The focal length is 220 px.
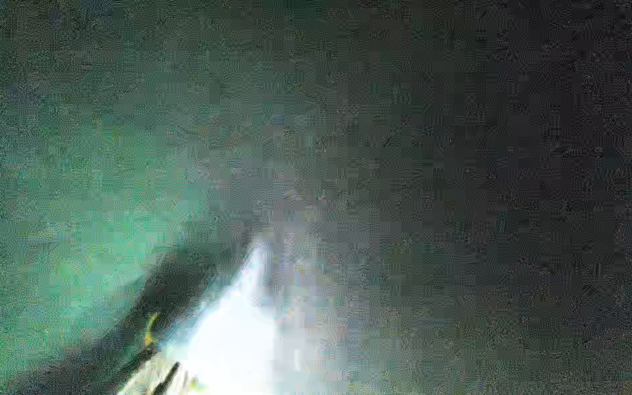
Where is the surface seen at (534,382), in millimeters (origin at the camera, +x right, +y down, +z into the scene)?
(43, 34, 46)

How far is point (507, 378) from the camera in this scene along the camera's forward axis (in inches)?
1.88

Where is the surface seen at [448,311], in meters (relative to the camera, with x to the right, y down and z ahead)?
(0.029, 0.023, 0.049)

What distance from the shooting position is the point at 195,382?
0.078 m

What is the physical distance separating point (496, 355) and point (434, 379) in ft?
0.047

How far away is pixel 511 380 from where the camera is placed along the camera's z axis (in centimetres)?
4.7

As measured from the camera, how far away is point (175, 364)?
0.081m

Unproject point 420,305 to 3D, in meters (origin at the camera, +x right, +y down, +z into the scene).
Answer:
(0.023, 0.023, 0.051)

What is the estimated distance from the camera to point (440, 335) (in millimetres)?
51

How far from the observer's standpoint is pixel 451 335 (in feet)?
0.165

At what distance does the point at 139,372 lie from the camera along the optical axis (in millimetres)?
63

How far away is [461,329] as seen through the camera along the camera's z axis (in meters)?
0.049

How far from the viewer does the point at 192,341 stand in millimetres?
71
